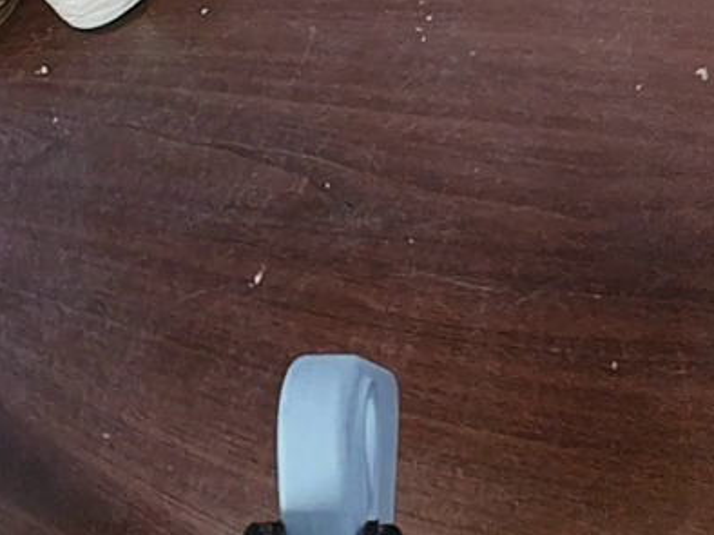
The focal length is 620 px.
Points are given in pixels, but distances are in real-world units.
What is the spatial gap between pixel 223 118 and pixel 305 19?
2.82 inches

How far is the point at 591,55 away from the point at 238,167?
0.591 feet

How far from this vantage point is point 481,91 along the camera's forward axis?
0.889ft

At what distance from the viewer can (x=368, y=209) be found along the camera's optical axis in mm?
273

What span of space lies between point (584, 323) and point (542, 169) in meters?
0.07

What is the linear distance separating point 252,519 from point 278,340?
3.17 inches

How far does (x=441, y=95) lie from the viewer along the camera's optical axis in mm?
277

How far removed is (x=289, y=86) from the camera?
307 mm

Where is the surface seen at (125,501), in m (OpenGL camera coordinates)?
(-0.110, -0.115, -0.271)

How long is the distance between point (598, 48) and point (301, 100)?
0.15m

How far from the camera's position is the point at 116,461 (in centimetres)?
27.8

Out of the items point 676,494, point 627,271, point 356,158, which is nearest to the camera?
point 676,494

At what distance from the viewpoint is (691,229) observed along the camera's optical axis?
0.22 metres

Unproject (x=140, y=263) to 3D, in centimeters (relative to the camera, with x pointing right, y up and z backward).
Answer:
(-11.2, 0.1, -30.6)

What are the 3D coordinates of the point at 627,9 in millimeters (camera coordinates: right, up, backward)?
(132, 121, -258)

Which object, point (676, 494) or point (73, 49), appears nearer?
point (676, 494)

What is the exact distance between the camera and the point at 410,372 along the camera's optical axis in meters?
0.25

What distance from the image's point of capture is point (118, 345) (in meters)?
0.30

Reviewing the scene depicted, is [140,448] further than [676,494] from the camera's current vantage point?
Yes

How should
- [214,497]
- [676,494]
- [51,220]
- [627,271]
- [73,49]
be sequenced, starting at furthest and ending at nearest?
[73,49] → [51,220] → [214,497] → [627,271] → [676,494]

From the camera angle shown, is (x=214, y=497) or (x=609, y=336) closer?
(x=609, y=336)

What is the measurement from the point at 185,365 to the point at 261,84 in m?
0.15

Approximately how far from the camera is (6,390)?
12.36 inches
